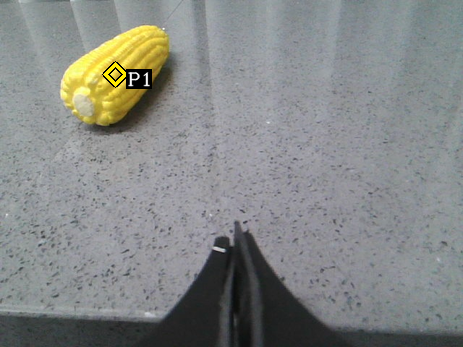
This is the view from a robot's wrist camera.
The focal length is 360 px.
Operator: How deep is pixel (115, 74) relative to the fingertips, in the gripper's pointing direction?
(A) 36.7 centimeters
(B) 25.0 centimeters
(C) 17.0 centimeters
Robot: (C) 17.0 centimeters
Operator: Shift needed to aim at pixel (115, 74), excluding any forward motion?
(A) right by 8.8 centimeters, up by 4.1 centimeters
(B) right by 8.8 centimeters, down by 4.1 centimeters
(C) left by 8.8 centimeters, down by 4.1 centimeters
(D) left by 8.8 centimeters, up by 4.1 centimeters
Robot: (D) left by 8.8 centimeters, up by 4.1 centimeters
